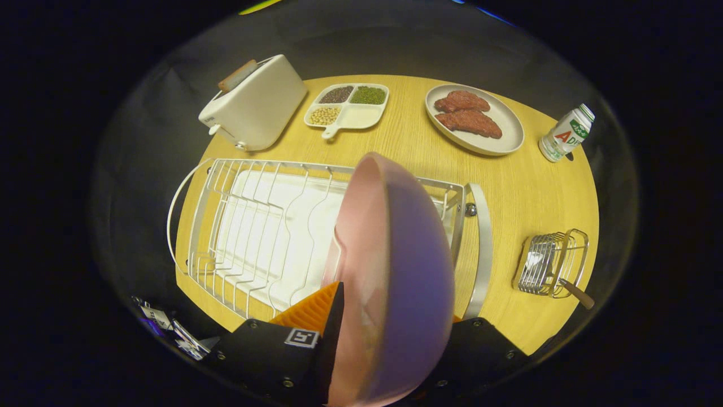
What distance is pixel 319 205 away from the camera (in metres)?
0.269

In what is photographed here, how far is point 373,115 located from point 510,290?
0.404 metres

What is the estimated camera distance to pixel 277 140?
0.337m

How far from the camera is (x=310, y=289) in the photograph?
236 mm

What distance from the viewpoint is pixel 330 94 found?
339 millimetres

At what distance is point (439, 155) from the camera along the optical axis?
26.8cm

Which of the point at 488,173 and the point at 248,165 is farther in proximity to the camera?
the point at 248,165

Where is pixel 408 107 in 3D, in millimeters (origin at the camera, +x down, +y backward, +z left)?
(-235, -309, -81)

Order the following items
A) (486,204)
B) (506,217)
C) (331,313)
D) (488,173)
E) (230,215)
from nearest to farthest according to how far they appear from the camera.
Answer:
(331,313)
(486,204)
(506,217)
(488,173)
(230,215)

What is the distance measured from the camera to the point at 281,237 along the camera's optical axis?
0.870 ft

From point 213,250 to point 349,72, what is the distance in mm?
607

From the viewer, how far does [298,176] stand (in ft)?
0.937

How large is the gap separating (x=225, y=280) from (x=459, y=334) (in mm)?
398

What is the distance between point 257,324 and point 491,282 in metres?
0.271

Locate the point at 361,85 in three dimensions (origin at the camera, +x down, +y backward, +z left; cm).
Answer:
(-32.7, -33.0, 1.2)

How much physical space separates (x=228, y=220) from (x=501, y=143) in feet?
1.771

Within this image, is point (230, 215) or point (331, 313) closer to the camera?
point (331, 313)

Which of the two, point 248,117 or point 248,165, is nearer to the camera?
point 248,117

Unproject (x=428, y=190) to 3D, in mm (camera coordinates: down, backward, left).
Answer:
(-32, -249, -87)

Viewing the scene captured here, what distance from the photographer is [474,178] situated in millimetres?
247

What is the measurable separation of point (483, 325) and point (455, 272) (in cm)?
16.7

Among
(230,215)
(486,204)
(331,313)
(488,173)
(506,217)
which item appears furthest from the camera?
(230,215)

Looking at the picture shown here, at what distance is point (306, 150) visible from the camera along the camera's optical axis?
31.2 centimetres
